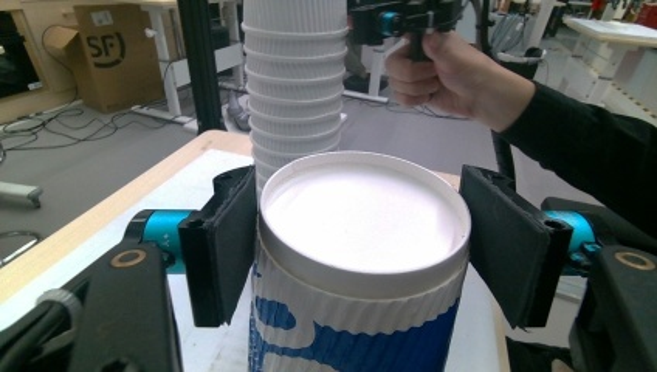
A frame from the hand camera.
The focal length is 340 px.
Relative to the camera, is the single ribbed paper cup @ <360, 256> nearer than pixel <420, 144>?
yes
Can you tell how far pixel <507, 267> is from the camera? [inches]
~3.1 in
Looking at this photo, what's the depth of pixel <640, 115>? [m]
~2.739 m
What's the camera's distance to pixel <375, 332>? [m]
~0.075 m
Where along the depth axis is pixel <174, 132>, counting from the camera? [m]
~2.065 m
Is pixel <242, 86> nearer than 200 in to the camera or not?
yes
